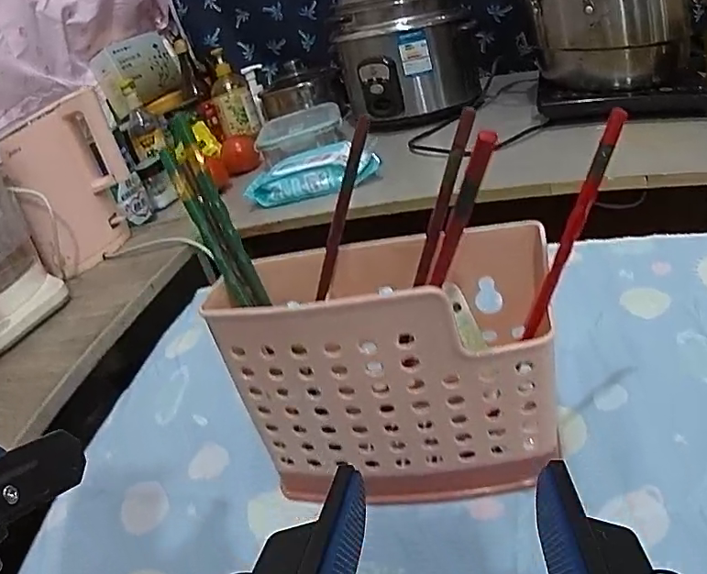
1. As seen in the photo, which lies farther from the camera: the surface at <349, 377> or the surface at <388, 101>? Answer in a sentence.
The surface at <388, 101> sits farther back.
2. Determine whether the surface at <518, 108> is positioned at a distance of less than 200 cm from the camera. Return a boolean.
true
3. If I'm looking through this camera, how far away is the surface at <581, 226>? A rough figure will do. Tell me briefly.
Approximately 28 cm.
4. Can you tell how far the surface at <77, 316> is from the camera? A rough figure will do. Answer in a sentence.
I'd estimate 65 cm.
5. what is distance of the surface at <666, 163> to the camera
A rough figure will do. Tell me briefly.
Approximately 60 cm.
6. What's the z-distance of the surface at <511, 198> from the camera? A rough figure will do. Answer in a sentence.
I'd say 66 cm.
